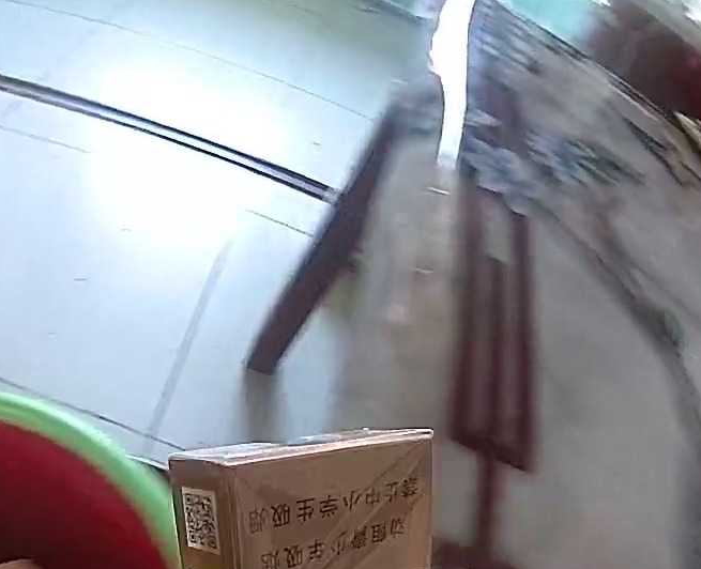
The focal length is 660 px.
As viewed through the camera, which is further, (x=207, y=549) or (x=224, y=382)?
(x=224, y=382)

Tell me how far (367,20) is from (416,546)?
2.477 meters

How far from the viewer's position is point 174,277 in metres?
1.209

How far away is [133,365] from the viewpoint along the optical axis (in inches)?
41.46

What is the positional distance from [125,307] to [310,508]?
42.36 inches

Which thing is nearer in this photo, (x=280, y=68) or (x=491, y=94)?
(x=491, y=94)

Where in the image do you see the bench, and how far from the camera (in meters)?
(606, 368), 0.336 meters

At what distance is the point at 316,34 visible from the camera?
6.969 feet

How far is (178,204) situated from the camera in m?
1.339

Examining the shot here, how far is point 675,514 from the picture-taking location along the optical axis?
293 millimetres

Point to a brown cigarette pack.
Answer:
(306, 514)

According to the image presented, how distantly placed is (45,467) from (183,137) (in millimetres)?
1318

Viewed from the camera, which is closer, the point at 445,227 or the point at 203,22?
the point at 445,227

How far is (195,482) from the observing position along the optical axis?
4.41 inches

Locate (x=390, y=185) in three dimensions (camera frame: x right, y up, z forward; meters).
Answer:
(0.025, 0.061, 0.399)

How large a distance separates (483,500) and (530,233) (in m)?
0.187

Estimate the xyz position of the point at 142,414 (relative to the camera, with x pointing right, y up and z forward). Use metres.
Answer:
(-0.332, -0.203, 1.002)

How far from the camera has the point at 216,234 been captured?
1.326 metres

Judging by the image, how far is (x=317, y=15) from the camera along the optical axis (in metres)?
2.239
